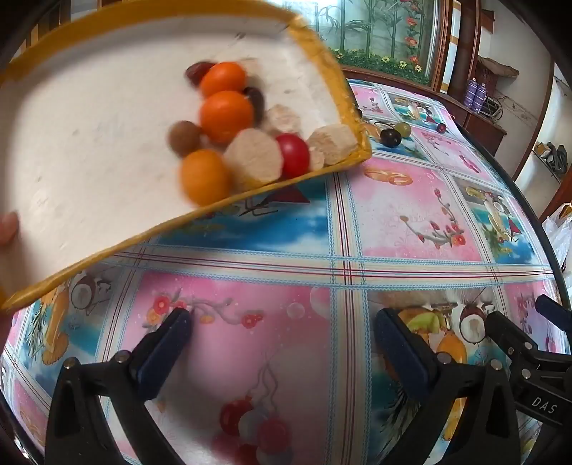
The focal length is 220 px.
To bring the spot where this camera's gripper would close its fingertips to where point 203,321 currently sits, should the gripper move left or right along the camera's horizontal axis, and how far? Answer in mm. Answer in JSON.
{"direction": "left", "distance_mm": 43}

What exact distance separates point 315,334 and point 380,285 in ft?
0.17

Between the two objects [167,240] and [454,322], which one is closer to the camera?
[454,322]

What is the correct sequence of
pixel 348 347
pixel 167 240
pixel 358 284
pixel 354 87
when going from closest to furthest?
1. pixel 348 347
2. pixel 358 284
3. pixel 167 240
4. pixel 354 87

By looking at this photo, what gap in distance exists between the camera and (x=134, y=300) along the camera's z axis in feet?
0.38

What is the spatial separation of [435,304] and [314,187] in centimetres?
12.8

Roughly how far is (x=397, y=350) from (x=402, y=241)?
88 mm

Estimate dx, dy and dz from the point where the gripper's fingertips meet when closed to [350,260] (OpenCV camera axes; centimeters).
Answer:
(4.3, -2.6, 0.4)

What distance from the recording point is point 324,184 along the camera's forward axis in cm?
17.8

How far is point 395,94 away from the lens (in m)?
0.35

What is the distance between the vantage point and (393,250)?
13.8 cm

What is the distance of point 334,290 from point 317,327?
25 mm

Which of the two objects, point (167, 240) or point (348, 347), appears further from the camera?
point (167, 240)

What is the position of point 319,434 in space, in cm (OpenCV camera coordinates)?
(1.7, 8.9, 7.5)

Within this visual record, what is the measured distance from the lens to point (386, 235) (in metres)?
0.15

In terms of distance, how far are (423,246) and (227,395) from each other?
16.0 centimetres

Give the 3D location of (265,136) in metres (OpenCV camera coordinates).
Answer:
(-0.010, -0.063, 0.114)

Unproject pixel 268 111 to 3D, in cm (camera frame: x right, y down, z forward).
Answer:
(-1.0, -9.8, 13.7)

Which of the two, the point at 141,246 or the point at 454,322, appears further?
the point at 141,246

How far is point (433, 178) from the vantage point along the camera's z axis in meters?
0.19

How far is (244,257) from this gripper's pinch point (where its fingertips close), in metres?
0.04

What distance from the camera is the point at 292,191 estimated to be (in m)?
0.17

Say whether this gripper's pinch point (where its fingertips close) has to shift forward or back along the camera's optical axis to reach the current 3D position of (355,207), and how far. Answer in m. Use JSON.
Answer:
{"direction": "forward", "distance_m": 0.032}

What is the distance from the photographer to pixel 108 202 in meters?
0.09

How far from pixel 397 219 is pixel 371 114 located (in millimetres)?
258

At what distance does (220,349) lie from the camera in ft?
0.33

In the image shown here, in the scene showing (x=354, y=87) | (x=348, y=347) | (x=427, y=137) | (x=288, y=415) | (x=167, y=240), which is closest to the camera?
(x=288, y=415)
